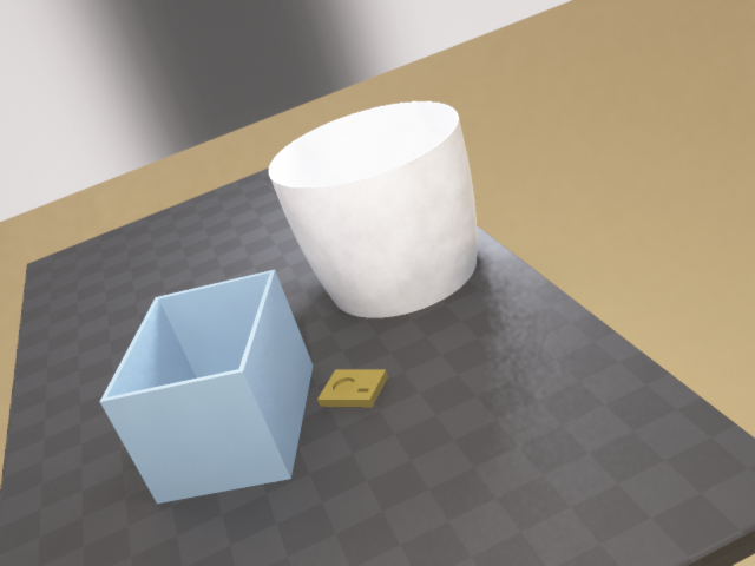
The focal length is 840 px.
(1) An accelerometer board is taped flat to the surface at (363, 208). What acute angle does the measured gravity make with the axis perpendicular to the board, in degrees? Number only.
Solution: 89
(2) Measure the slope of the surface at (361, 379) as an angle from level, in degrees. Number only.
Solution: 1
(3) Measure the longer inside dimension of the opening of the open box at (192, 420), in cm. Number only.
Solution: 18.9
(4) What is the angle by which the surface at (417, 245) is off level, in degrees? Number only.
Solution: 85
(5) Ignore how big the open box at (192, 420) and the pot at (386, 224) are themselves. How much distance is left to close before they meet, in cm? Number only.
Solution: 8.5
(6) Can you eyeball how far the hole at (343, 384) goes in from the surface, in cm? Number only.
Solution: 0.5
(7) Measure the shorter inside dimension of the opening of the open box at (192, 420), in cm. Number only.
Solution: 14.1
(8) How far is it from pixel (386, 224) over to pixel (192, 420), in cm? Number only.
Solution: 32.6
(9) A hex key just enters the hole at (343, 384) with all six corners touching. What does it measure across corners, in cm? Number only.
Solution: 2.7
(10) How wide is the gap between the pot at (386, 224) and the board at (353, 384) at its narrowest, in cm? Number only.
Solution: 11.6
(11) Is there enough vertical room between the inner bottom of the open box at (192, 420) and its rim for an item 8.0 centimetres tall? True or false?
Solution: True
